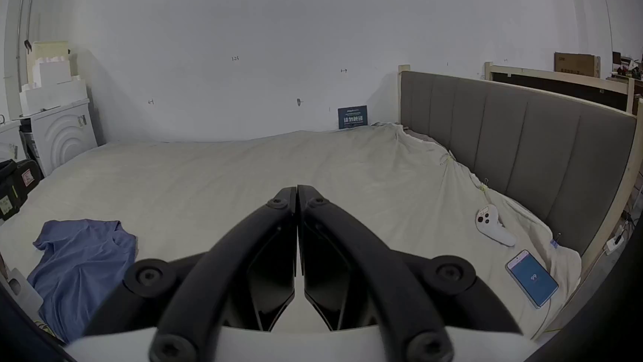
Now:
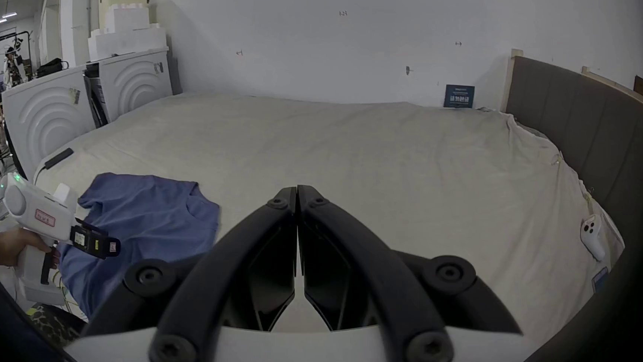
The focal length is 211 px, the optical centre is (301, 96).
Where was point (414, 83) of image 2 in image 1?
[306, 112]
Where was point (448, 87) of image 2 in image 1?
[340, 110]
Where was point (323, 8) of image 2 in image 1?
[218, 55]
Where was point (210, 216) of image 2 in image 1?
[129, 243]
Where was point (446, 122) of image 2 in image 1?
[335, 143]
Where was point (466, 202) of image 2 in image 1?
hidden
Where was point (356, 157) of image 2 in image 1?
[243, 186]
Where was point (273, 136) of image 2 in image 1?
[178, 177]
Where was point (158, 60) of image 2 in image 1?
[81, 113]
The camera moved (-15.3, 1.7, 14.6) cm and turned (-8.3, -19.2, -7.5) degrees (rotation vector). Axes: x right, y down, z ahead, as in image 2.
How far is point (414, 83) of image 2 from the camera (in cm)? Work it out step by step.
In image 1: (306, 112)
Lens distortion: too large to triangulate
Estimated depth ~ 99.0 cm
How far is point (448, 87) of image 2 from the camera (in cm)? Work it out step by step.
In image 1: (340, 110)
Lens distortion: too large to triangulate
Estimated depth ~ 93.2 cm
